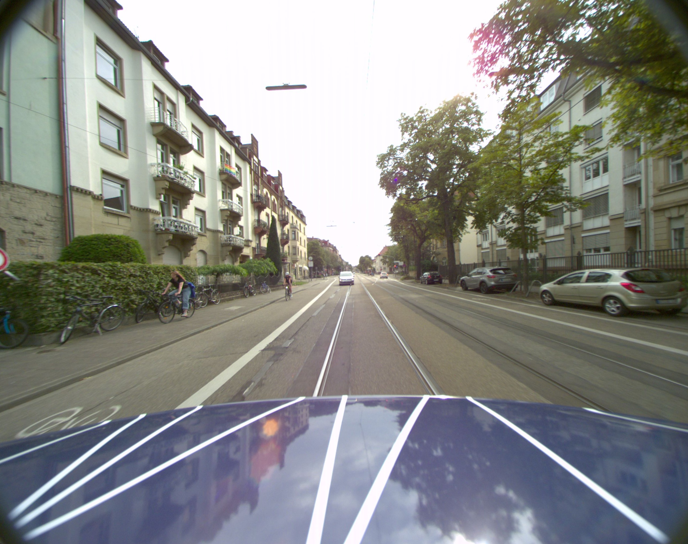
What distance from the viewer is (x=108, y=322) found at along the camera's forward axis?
267 inches

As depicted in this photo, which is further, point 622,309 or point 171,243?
point 171,243

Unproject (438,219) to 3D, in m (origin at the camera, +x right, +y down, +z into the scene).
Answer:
(8.51, -5.08, 22.06)

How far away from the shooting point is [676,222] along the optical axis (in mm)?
14208

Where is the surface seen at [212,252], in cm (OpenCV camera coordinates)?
(-1235, -207, 2240)

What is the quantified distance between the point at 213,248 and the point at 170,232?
6.96 metres

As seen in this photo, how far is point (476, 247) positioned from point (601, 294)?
40.0m

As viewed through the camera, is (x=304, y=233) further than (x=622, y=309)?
Yes

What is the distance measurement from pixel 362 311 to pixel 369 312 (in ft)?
1.00

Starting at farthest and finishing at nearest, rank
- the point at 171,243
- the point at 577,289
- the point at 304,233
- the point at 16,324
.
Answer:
the point at 304,233 > the point at 171,243 > the point at 577,289 > the point at 16,324

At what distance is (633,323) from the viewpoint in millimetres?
6904

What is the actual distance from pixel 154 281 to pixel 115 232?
321 inches

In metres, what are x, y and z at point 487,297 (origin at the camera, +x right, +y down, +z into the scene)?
(8.12, 1.31, 13.76)

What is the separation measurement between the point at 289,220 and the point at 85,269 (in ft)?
146

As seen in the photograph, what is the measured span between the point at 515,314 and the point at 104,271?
42.6ft

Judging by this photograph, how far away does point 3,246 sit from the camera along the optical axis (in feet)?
29.8

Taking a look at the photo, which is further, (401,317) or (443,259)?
(443,259)

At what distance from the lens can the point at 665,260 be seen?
14.6 metres

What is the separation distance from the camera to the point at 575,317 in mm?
7833

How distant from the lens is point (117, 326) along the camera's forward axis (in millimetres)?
6923

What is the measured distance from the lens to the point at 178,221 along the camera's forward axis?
16.2 meters

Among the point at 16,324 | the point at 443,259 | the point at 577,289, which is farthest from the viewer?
the point at 443,259

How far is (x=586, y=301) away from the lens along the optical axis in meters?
8.24
